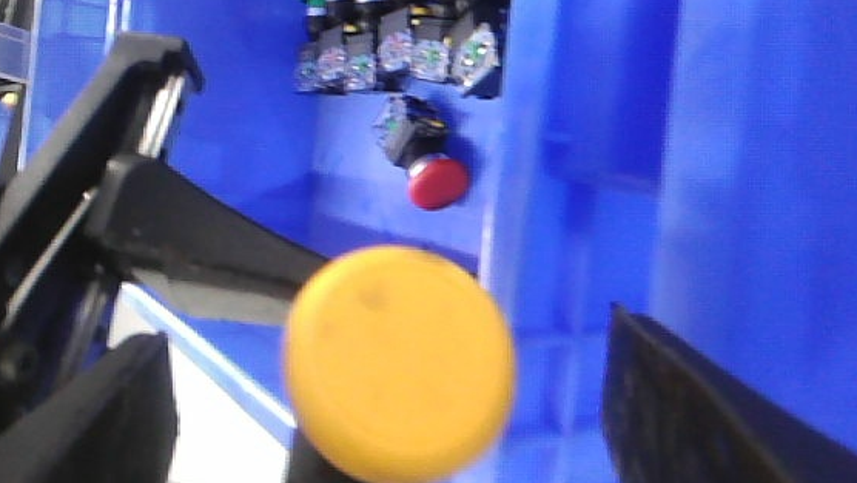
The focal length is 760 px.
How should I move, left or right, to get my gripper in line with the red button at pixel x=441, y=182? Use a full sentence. The red button at pixel x=441, y=182 is positioned to the gripper's right.
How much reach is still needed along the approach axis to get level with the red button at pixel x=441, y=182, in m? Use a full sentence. The red button at pixel x=441, y=182 lies ahead of the gripper tips, along the gripper axis, by 0.317 m.
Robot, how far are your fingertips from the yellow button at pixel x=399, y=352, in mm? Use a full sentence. Distance from the claw tips to the yellow button at pixel x=399, y=352 is estimated at 5 mm.
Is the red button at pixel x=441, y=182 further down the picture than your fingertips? No.
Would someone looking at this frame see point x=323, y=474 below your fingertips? Yes.
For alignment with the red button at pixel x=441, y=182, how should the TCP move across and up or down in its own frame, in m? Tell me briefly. The gripper should go 0.035 m right and 0.091 m down.
